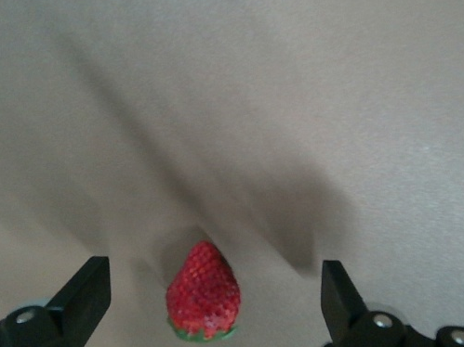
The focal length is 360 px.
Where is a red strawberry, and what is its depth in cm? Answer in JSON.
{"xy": [204, 292], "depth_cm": 14.2}
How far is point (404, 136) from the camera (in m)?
0.14
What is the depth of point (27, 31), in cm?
15.4
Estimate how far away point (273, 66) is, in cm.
14.6
